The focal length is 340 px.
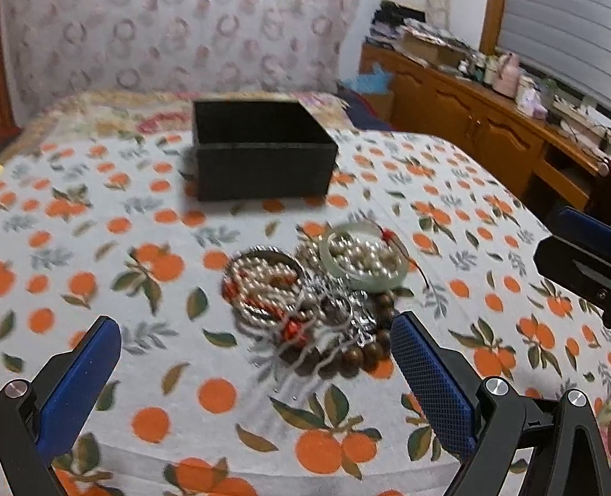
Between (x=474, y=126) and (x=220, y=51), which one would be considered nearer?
(x=474, y=126)

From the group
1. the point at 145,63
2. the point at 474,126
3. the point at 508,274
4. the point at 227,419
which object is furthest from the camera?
the point at 145,63

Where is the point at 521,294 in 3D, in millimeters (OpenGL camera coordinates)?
(213, -48, -276)

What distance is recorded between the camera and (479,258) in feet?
1.00

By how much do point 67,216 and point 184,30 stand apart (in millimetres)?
1962

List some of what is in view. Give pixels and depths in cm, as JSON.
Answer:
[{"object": "black box", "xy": [262, 163], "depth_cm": 28.1}]

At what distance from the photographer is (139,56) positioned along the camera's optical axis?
5.310 ft

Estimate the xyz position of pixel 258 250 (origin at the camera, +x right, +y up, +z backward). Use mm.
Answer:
(-35, -2, -250)

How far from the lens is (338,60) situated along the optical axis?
2.12 meters

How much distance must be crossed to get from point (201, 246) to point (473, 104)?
1.62 metres

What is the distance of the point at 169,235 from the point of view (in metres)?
0.25

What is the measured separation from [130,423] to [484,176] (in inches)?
20.68

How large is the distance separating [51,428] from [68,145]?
1.344 ft

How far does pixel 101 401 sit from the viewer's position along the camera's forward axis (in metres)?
0.15

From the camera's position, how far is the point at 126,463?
4.98 inches

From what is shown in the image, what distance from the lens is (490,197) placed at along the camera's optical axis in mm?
410

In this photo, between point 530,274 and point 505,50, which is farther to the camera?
point 505,50

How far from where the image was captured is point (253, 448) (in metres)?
0.15
